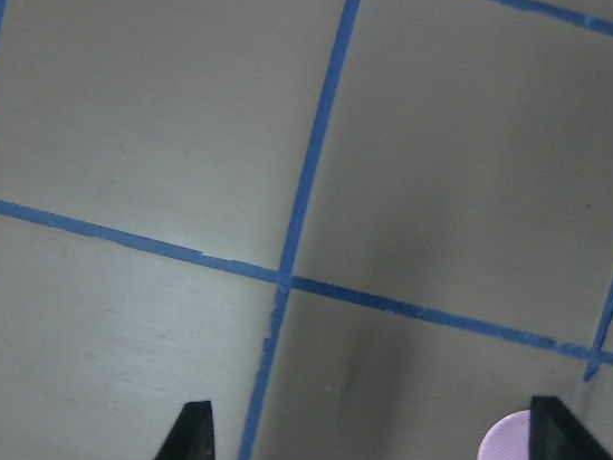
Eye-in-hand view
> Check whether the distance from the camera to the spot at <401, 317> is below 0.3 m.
no
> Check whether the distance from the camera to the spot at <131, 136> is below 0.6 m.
yes
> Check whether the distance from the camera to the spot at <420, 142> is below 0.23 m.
no
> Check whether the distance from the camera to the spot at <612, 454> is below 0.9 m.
yes
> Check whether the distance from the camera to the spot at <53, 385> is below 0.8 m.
yes
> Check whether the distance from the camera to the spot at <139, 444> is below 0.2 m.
no
